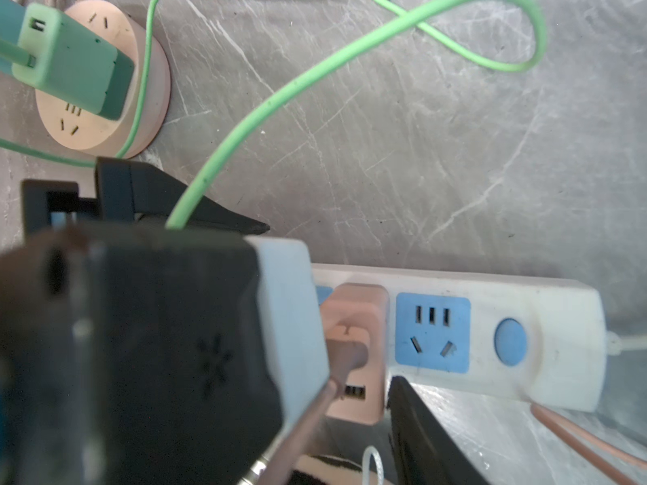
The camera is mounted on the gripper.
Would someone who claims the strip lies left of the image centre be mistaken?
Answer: yes
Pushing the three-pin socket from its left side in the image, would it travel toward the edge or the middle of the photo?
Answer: the edge
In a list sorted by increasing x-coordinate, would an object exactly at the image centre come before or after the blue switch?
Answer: before
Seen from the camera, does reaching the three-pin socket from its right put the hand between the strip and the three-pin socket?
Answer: yes
